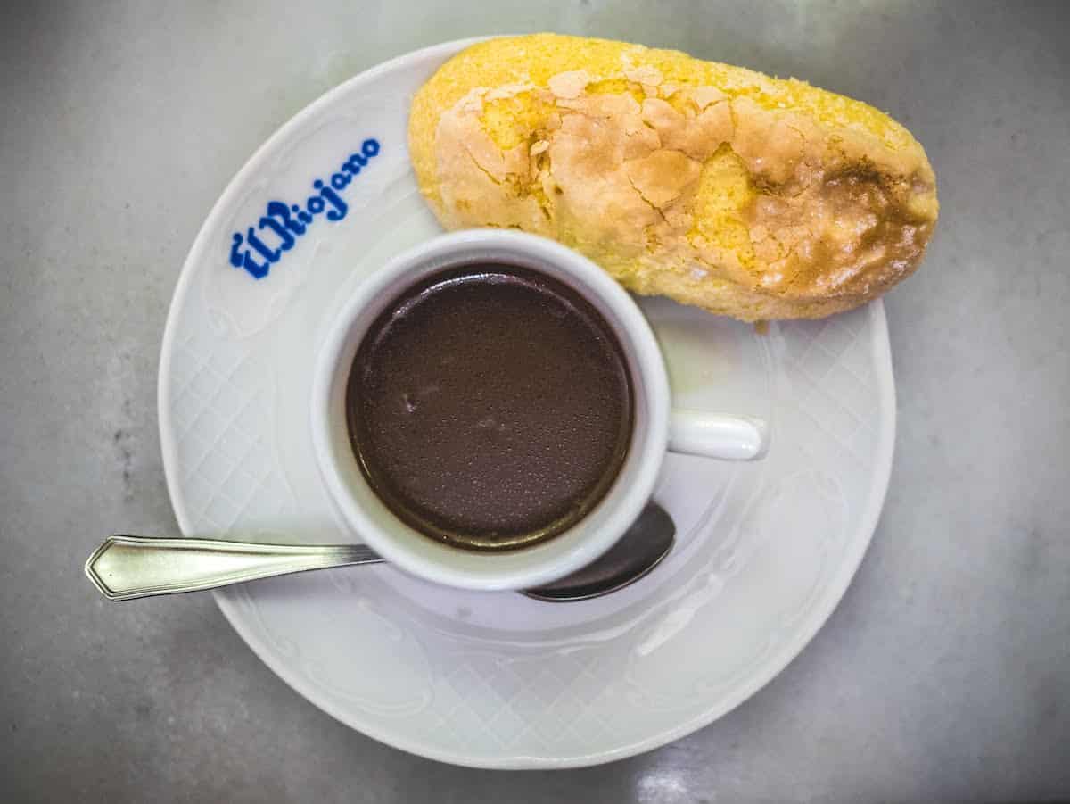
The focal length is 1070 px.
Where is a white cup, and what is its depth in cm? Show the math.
Location: (622, 489)
Edge pixels: (311, 402), (767, 438)
Span in pixels = √((767 - 311)² + (438 - 402)²) = 457 px
Actual span ≈ 9.3 cm
Distance from the camera = focal length · actual span / span in pixels = 1070 · 9.3 / 457 = 21.8 cm
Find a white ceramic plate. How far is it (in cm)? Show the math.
Location: (507, 642)
Edge pixels: (170, 326), (812, 631)
Span in pixels = √((812 - 170)² + (631 - 326)²) = 711 px
Actual span ≈ 16.4 cm
Distance from the camera = focal length · actual span / span in pixels = 1070 · 16.4 / 711 = 24.7 cm
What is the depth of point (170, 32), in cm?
29.1
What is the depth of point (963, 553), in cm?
28.6
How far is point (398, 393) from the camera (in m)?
0.236
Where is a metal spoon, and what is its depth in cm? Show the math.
Location: (266, 562)
Edge pixels: (86, 567), (672, 545)
Span in pixels = √((672 - 86)² + (567 - 545)²) = 586 px
Actual span ≈ 13.4 cm
Distance from the camera = focal length · actual span / span in pixels = 1070 · 13.4 / 586 = 24.5 cm
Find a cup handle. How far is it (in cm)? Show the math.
Location: (718, 435)
Edge pixels: (669, 429), (769, 441)
Span in pixels = √((769 - 669)² + (441 - 429)²) = 101 px
Actual span ≈ 2.0 cm
Distance from the camera = focal length · actual span / span in pixels = 1070 · 2.0 / 101 = 21.2 cm
